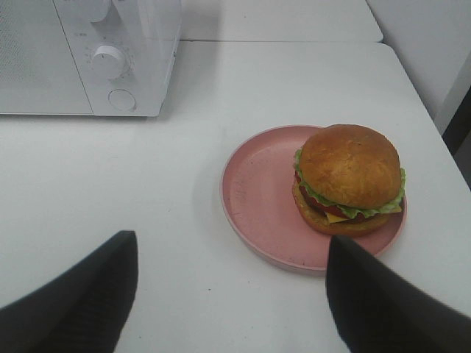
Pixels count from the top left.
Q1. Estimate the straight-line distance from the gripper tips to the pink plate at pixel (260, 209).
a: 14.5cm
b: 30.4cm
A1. b: 30.4cm

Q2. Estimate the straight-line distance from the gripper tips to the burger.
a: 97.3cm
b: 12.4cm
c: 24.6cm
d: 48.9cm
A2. c: 24.6cm

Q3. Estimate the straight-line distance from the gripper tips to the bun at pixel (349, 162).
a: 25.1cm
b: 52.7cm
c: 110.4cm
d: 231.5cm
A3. a: 25.1cm

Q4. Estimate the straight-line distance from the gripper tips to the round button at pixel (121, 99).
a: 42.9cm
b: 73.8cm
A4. a: 42.9cm

